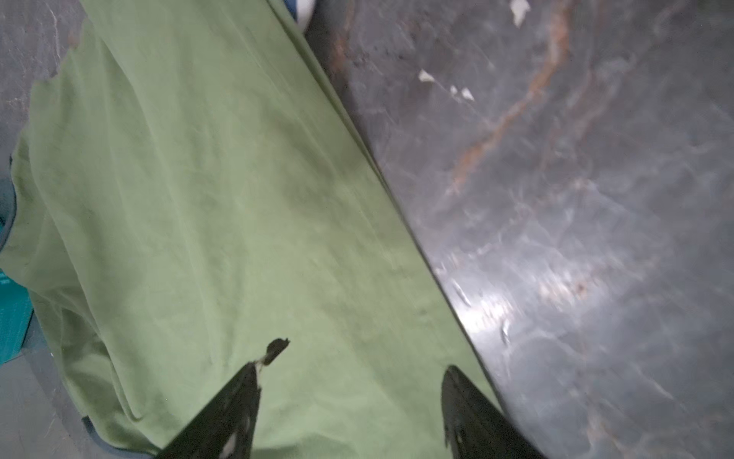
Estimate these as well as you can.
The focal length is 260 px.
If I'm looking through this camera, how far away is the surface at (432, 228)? around 0.160 m
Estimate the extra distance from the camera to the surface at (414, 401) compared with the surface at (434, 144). around 0.038 m
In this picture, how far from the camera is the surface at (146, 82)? around 0.171 m
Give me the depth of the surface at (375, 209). around 0.169 m
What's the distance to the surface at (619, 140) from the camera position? around 0.120 m
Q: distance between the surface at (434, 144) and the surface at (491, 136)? around 0.030 m
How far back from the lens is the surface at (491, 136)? around 0.138 m
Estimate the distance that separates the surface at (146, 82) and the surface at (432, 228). around 0.207 m
